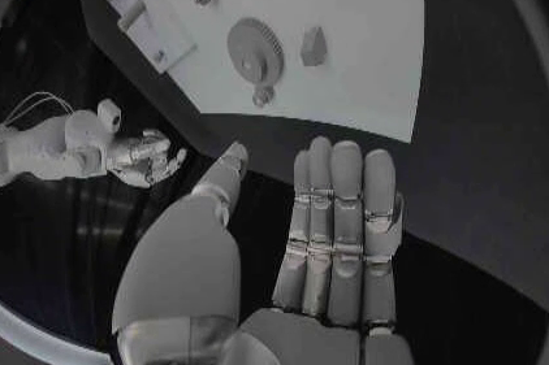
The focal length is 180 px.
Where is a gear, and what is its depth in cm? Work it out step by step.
Position in the image: (255, 52)
Edge pixels: (240, 20), (272, 84)
Apparent size = sqrt((272 - 240)^2 + (84 - 20)^2) = 72 px
Physical size: about 5.7 cm
Distance = focal length * physical size / apparent size = 180 * 5.7 / 72 = 14.2 cm
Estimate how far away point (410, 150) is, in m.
0.14
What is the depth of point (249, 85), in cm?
19.7
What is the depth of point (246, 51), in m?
0.14
